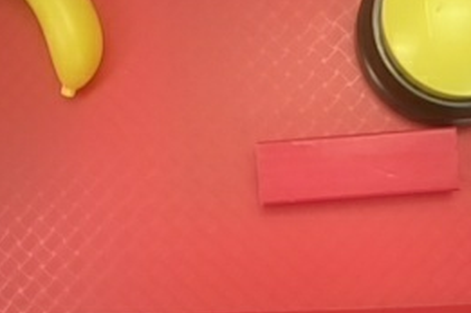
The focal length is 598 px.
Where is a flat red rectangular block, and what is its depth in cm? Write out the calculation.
Position in the image: (356, 166)
Opposite edges: (257, 174), (459, 159)
Size in pixels = √((459 - 257)² + (174 - 159)²) = 203 px
True size ≈ 9.7 cm
Depth = focal length × true size / size in pixels = 598 × 9.7 / 203 = 28.6 cm
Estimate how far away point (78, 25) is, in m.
0.28
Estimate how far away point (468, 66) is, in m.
0.27
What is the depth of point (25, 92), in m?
0.30
